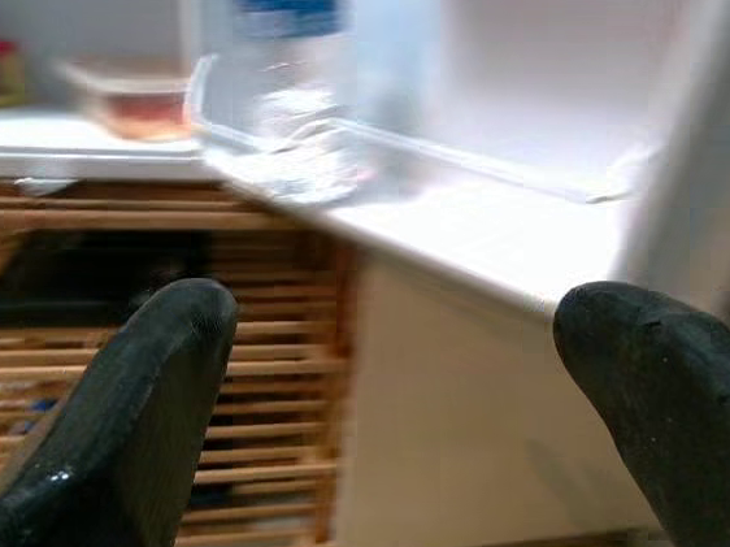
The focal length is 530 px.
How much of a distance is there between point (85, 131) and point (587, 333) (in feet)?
1.931

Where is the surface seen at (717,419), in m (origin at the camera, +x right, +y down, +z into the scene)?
(0.042, 0.017, 0.064)

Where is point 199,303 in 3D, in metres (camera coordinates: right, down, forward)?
(-0.027, 0.005, 0.084)

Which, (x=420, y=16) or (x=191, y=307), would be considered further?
(x=420, y=16)

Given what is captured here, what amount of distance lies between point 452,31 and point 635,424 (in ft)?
0.804

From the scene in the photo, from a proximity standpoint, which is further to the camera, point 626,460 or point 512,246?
point 512,246

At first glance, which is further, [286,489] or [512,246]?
[286,489]

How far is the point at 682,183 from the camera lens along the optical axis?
218 mm

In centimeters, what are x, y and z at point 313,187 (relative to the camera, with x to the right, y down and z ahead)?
(-3.0, -5.1, 31.2)

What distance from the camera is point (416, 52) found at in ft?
0.954

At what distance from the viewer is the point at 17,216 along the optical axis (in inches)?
18.52

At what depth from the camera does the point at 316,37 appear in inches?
11.59

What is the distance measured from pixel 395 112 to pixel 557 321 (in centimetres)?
23.6

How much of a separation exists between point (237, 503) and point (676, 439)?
90.2 cm

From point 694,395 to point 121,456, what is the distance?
0.069 m

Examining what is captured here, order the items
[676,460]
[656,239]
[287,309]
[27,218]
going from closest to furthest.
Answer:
1. [676,460]
2. [656,239]
3. [27,218]
4. [287,309]

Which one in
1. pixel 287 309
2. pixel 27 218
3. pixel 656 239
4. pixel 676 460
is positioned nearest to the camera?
pixel 676 460

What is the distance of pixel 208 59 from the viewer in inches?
14.28

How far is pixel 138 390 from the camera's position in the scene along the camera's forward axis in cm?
6.2

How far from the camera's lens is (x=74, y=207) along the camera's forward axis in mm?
491

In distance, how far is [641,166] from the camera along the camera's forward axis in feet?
0.692

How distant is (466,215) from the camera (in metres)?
0.278

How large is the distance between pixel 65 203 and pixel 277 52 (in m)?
0.320
